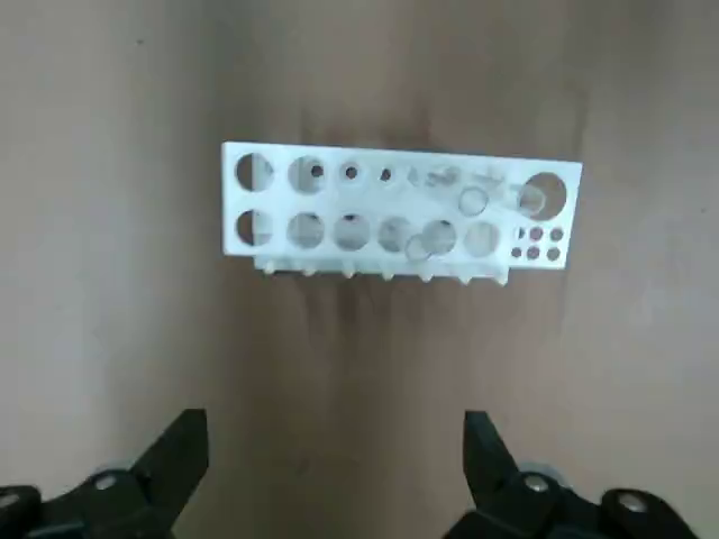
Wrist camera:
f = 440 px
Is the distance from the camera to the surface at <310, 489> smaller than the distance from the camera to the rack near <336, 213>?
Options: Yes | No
No

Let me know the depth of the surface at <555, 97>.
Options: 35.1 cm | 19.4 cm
35.1 cm

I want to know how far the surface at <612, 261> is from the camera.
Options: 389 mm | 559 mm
389 mm

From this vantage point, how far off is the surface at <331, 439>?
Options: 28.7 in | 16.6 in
16.6 in

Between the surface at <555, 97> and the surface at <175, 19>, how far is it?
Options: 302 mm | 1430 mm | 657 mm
302 mm

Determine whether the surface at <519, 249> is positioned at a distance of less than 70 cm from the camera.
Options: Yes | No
Yes

